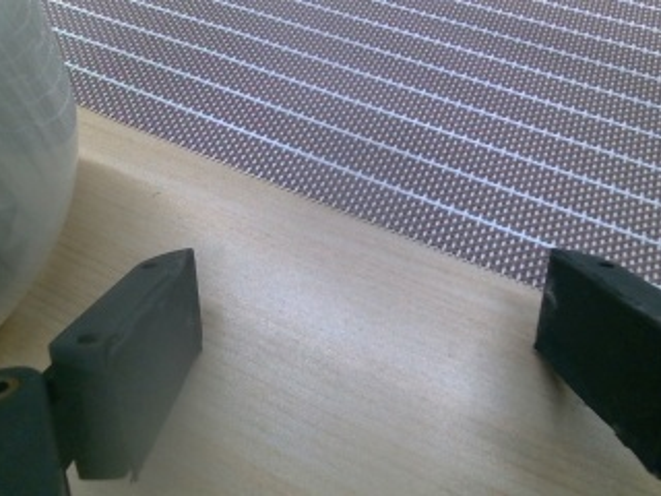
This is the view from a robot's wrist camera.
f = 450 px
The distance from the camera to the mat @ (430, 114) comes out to 137 millimeters.
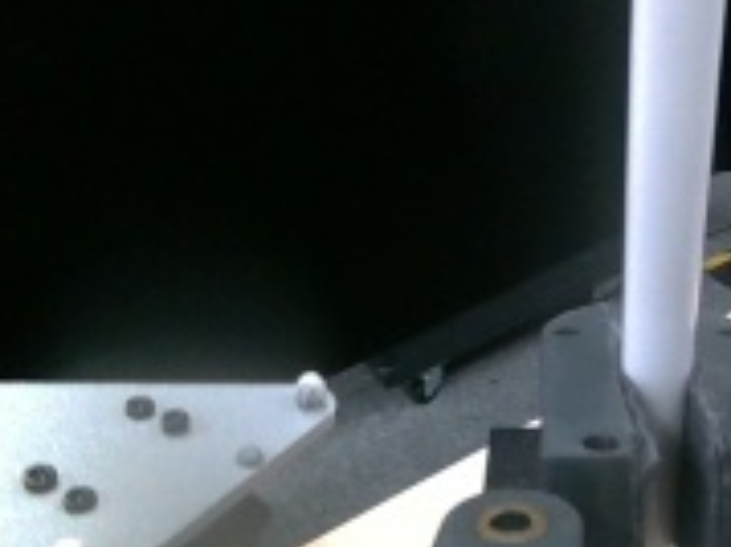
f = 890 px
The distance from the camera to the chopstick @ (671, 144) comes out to 75 millimeters.
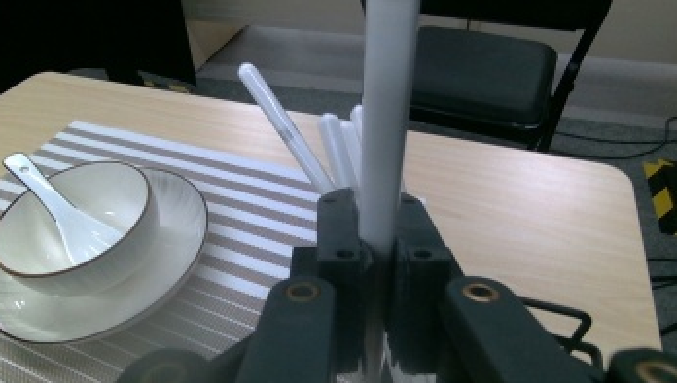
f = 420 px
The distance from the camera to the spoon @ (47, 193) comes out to 331 millimeters.
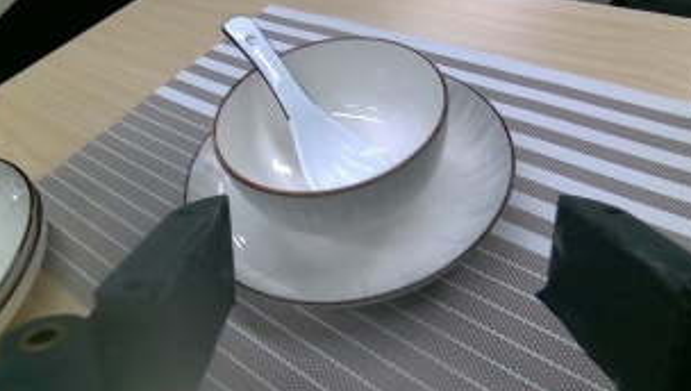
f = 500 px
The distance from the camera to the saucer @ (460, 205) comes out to 267 millimeters.
